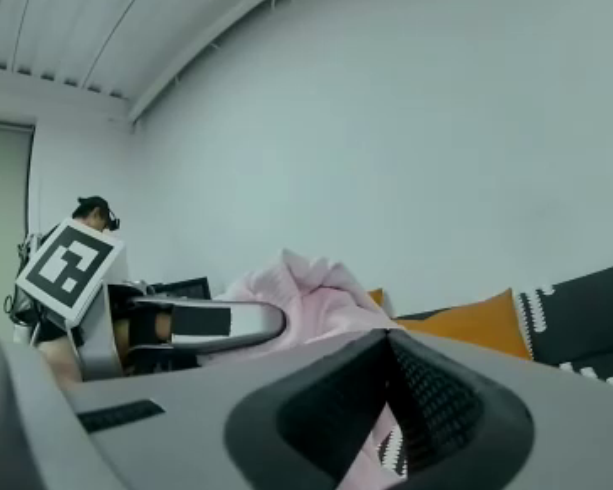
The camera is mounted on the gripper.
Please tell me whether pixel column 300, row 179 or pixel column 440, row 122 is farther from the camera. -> Pixel column 300, row 179
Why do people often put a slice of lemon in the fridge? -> To help reduce odors
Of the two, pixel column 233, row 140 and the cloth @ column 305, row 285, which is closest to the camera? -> The cloth @ column 305, row 285
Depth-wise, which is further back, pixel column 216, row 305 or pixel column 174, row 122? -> Pixel column 174, row 122
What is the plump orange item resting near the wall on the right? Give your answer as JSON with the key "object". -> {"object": "pillow"}
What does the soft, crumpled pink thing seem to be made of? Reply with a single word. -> Fabric
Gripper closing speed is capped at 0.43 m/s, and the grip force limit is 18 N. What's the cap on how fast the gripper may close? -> The gripper's closing speed is capped at 0.43 m/s.
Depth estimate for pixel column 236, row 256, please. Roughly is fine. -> 1.7 metres
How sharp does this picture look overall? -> Rather soft and slightly blurry
